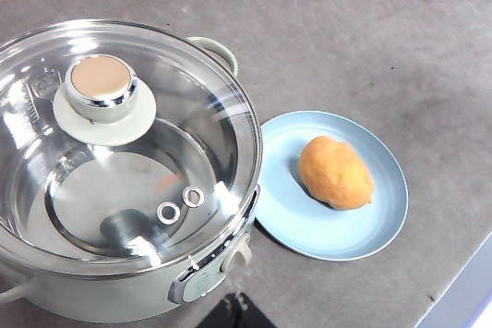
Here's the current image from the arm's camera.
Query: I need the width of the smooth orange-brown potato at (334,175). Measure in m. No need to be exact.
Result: It's about 0.09 m across.
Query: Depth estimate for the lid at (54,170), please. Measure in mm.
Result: Somewhere near 392 mm.
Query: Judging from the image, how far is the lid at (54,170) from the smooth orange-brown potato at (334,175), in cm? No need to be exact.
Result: It comes to 28 cm.
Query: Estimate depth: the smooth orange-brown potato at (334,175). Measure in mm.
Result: Around 449 mm.
